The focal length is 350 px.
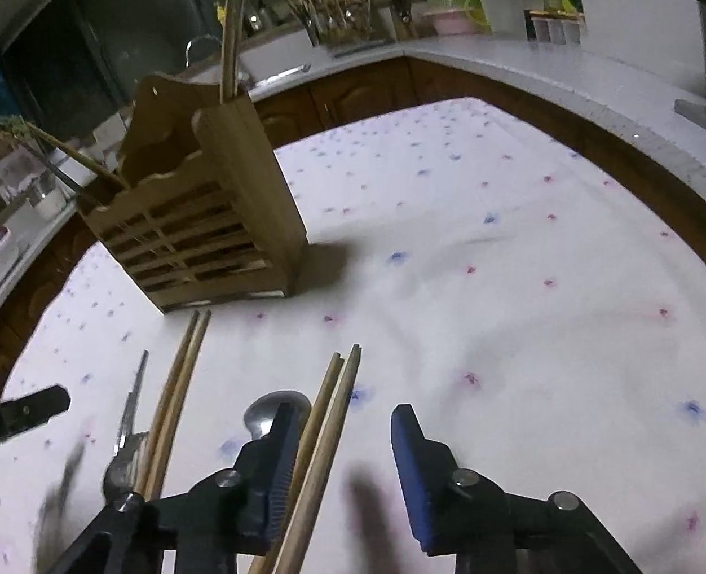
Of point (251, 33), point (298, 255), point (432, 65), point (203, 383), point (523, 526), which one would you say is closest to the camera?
point (523, 526)

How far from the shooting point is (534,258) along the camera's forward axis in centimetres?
19.2

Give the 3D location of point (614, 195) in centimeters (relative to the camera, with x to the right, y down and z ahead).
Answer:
(20.3, -7.7, 20.7)

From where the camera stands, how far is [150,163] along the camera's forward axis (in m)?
0.200

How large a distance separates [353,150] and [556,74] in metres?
0.310

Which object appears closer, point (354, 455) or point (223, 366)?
point (354, 455)

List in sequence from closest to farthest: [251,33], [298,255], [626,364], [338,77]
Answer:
[626,364], [298,255], [338,77], [251,33]

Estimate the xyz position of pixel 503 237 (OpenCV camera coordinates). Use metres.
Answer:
(0.099, -0.034, 0.214)

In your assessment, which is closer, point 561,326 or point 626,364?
point 626,364

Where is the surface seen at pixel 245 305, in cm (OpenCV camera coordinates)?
(-7.8, 1.3, 24.5)

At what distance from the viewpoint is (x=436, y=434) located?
0.137 meters

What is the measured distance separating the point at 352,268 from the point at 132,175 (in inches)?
6.46

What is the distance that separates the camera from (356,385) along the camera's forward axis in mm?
168

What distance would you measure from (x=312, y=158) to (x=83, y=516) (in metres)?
0.454

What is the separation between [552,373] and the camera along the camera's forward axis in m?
0.138

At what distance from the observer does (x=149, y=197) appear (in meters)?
0.191

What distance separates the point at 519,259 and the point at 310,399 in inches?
5.78

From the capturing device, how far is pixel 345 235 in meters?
0.270

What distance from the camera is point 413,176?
31.2cm

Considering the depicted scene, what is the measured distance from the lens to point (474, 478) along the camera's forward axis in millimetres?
74

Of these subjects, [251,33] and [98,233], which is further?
[251,33]

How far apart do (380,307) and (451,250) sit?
63mm

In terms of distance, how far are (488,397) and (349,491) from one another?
2.92 inches
